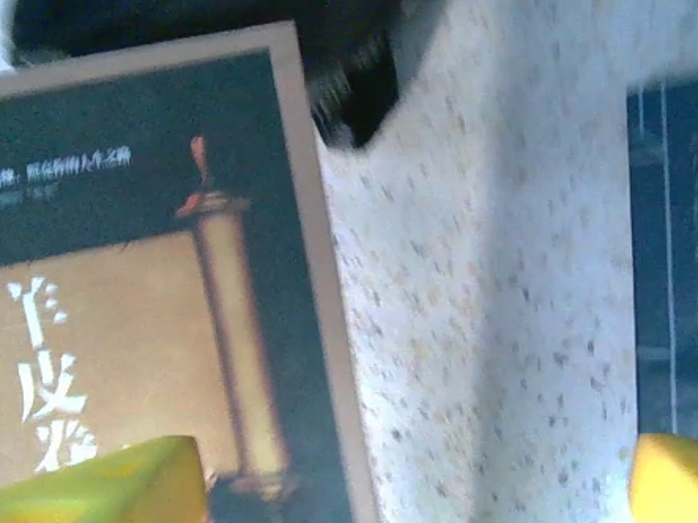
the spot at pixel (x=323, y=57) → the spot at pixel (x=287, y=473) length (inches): 4.7
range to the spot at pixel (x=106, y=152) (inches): 5.8
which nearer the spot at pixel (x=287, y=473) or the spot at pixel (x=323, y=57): spot at pixel (x=287, y=473)
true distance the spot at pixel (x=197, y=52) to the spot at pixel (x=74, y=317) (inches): 2.7
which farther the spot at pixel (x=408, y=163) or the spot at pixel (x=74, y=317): spot at pixel (x=408, y=163)
